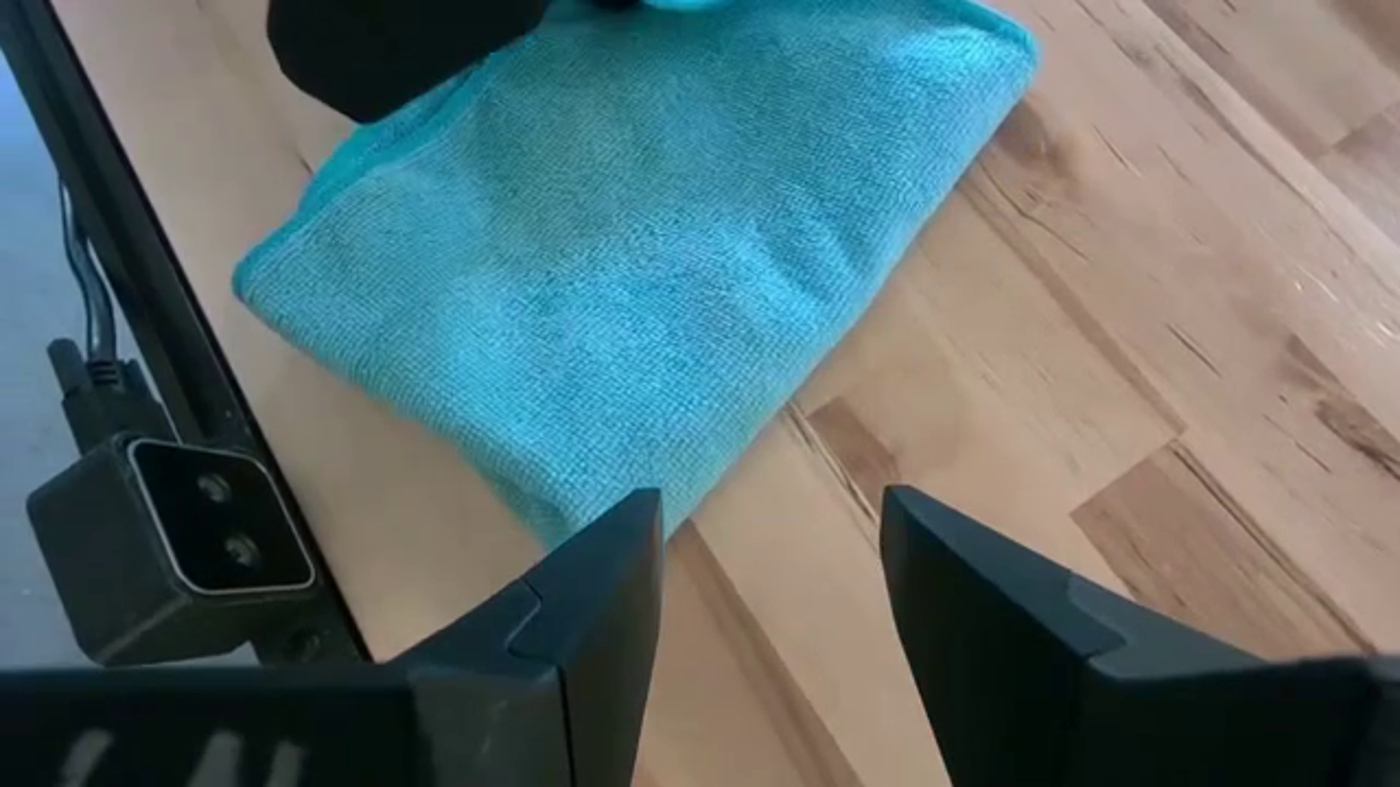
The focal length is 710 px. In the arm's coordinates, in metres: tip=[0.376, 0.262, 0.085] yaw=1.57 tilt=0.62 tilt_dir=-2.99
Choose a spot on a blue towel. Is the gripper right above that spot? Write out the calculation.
Blue towel: at (580, 254)
Going straight down, the gripper lands at: (782, 545)
Offset right in the picture: about -0.057 m
Offset up in the picture: about 0.083 m
Picture right, in the arm's axes = (cos(yaw), sin(yaw)) = (cos(1.57), sin(1.57)) = (0.001, 1.000)
Picture up, in the arm's axes = (-sin(yaw), cos(yaw)) = (-1.000, 0.001)
Move = offset right * picture right + offset up * picture up = -0.057 * (0.001, 1.000) + 0.083 * (-1.000, 0.001) = (-0.083, -0.057) m
New position = tip + move = (0.376, 0.262) + (-0.083, -0.057) = (0.293, 0.205) m
Length of the move = sqrt((-0.083)^2 + (-0.057)^2) = 0.101 m
Lined up (within 0.02 m)? 0.101 >= 0.02, so no
